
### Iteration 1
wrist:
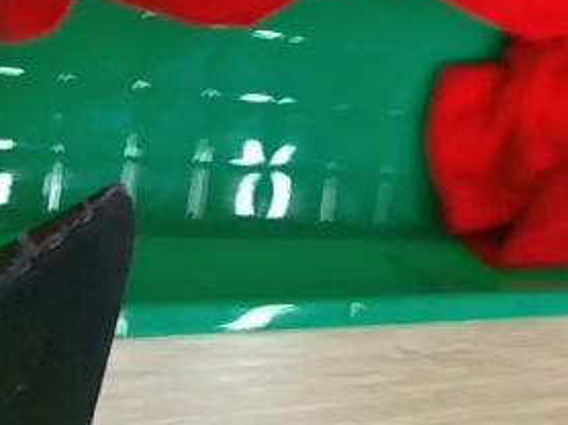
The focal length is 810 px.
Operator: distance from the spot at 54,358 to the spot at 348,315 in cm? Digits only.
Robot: 17.8
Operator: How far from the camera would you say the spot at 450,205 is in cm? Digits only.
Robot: 35.5

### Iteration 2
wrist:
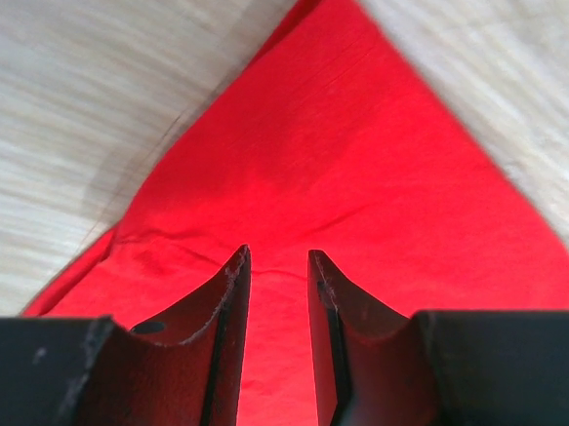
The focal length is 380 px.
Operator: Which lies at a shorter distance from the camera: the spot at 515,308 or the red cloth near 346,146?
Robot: red cloth near 346,146

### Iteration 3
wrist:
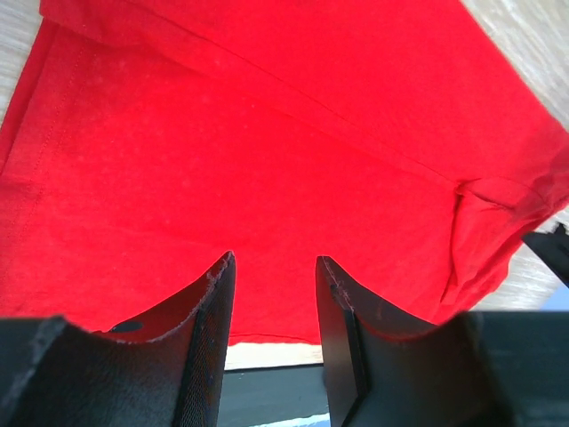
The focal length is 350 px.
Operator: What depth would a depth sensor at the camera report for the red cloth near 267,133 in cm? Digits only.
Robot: 24.3
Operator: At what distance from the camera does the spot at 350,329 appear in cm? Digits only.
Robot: 7.9
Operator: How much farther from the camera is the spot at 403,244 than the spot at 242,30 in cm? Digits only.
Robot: 18.3

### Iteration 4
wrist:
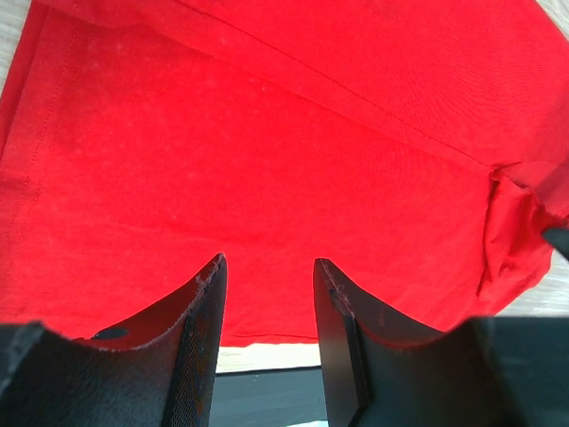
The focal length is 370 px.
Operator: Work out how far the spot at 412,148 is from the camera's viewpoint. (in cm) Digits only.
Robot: 29.4
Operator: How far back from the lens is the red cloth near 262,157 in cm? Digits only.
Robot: 24.4

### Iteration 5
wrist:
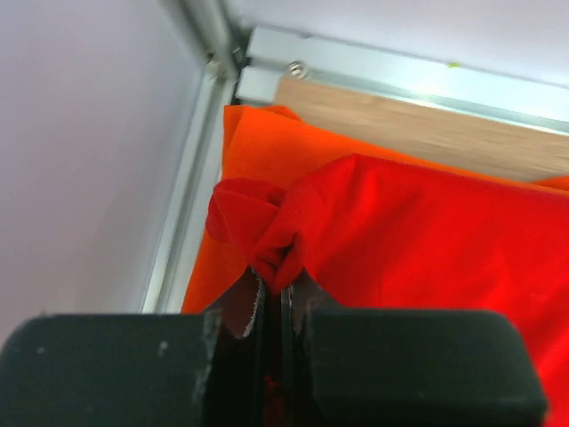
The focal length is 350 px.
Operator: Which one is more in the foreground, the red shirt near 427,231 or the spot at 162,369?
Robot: spot at 162,369
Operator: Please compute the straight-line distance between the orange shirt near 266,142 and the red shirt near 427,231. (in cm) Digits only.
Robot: 8.9
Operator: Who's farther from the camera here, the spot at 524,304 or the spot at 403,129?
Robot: spot at 403,129
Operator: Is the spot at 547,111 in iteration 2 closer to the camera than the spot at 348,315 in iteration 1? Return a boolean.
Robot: True
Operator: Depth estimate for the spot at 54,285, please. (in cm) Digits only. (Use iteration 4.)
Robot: 23.4
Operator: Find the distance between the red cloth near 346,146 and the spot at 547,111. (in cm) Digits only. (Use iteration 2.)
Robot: 9.2
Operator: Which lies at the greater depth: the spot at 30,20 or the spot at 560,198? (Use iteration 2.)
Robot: spot at 560,198
